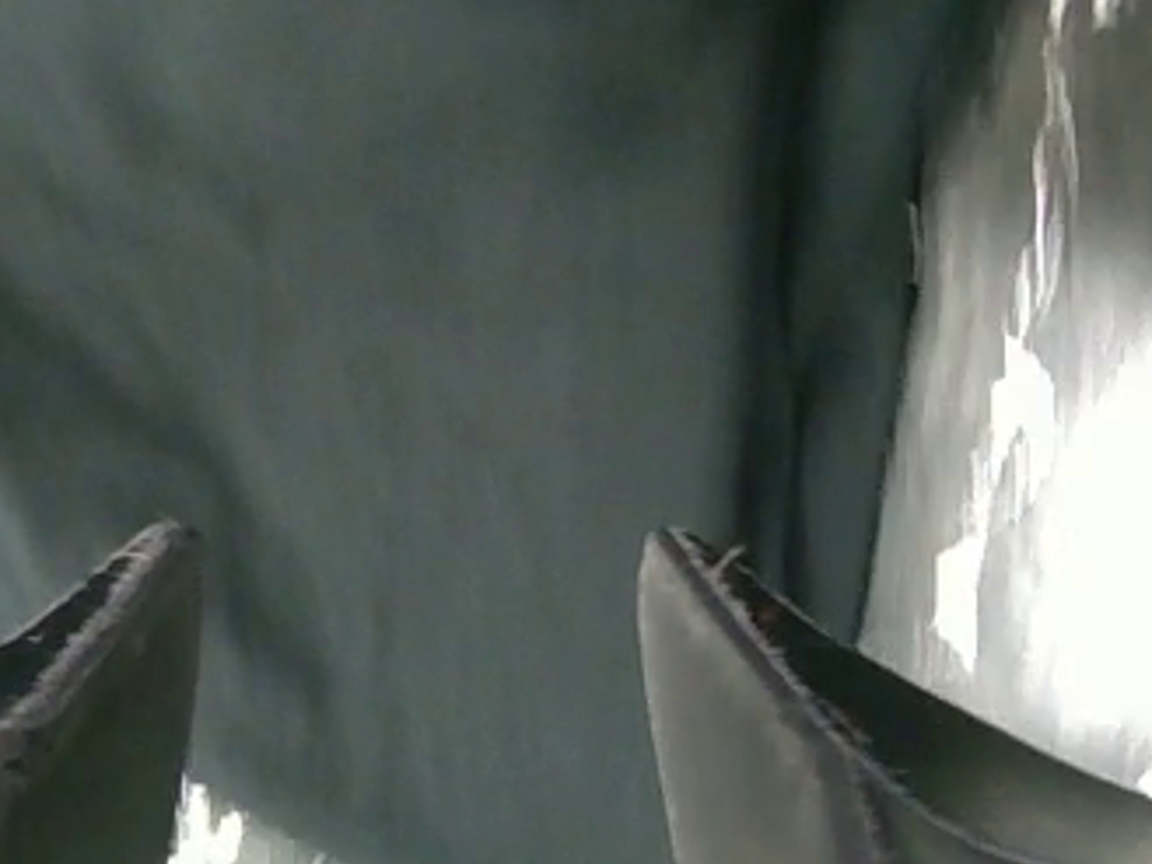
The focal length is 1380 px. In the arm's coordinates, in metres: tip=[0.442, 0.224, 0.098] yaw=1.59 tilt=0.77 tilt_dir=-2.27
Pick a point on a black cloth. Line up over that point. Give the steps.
Black cloth: at (316, 12)
Going straight down, the gripper lands at: (676, 380)
Gap right in the image ≈ -0.061 m
Gap up in the image ≈ 0.047 m
Image right, in the arm's axes = (cos(yaw), sin(yaw)) = (cos(1.59), sin(1.59)) = (-0.019, 1.000)
Image up, in the arm's axes = (-sin(yaw), cos(yaw)) = (-1.000, -0.019)
Move = gap right × image right + gap up × image up = -0.061 × (-0.019, 1.000) + 0.047 × (-1.000, -0.019) = (-0.046, -0.062) m
Goal = tip + move = (0.442, 0.224) + (-0.046, -0.062) = (0.396, 0.162) m
Distance to move = √((-0.046)² + (-0.062)²) = 0.077 m
Already lined up (within 0.02 m)? 0.077 ≥ 0.02, so no
